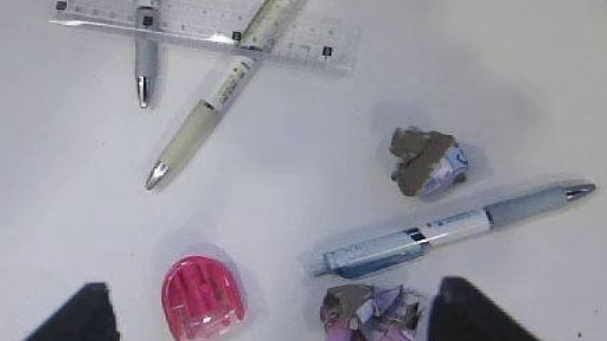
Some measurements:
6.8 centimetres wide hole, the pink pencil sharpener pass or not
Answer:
Yes.
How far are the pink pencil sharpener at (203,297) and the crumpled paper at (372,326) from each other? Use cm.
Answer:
Close to 8.3 centimetres.
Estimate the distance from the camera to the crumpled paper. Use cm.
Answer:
32.2 centimetres or so.
